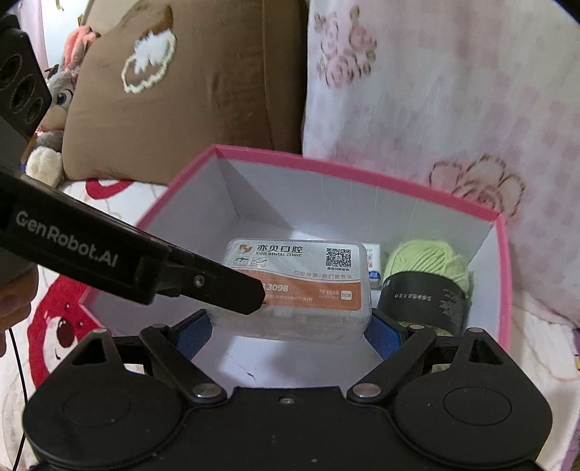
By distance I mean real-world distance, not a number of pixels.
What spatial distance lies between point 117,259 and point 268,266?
0.275 ft

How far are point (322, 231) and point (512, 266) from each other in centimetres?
21.4

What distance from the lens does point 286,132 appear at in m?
0.290

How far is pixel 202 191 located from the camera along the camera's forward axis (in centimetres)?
27.1

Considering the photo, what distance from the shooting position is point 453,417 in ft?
0.130

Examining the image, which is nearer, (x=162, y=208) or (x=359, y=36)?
(x=359, y=36)

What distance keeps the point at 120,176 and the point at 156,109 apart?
0.667ft

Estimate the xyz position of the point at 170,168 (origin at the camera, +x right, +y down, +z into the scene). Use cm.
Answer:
(-17.1, -12.2, 35.9)

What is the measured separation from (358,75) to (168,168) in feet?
0.960

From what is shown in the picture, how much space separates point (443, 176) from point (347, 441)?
0.753 ft

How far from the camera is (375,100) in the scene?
19.2 cm

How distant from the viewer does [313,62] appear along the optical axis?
0.217m

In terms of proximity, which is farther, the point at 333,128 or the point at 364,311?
the point at 333,128

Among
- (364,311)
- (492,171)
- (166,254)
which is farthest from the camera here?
(492,171)

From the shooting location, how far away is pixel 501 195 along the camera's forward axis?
17.8 centimetres

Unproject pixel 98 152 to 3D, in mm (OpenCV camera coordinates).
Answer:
(-364, -191, 405)

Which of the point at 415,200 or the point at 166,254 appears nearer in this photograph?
the point at 166,254

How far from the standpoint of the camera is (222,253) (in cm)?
31.4

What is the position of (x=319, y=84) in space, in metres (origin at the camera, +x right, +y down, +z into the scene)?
(0.030, -0.157, 0.219)

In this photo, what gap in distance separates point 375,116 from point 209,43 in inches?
7.45

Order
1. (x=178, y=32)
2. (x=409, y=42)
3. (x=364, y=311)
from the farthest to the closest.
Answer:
1. (x=178, y=32)
2. (x=409, y=42)
3. (x=364, y=311)

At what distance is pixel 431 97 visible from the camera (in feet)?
0.544

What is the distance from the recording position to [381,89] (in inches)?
7.22
